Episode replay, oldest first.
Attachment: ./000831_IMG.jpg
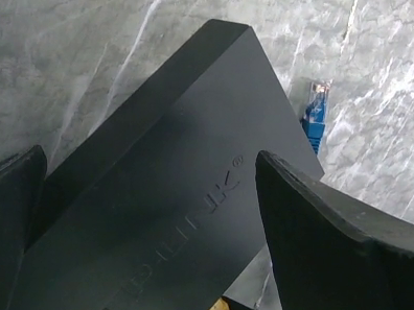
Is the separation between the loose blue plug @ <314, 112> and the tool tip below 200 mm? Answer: yes
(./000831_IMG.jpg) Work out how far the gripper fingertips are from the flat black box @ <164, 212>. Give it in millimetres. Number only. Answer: 25
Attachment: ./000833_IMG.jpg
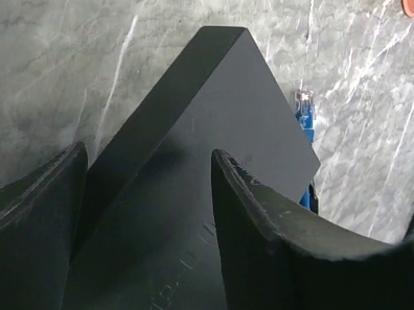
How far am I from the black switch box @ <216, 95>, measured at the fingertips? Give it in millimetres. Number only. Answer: 36
